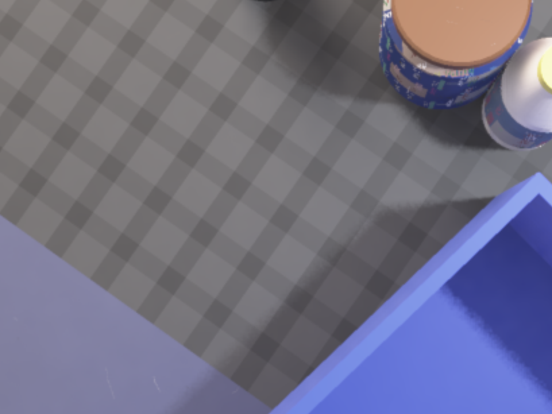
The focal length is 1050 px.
depth from camera for the jar @ 452,18
Use m. 0.614 m
Which is closest to the camera between point 400,397 and point 450,42? point 450,42
How far does point 415,335 lie from the point of view of this shot? Use m. 0.744 m
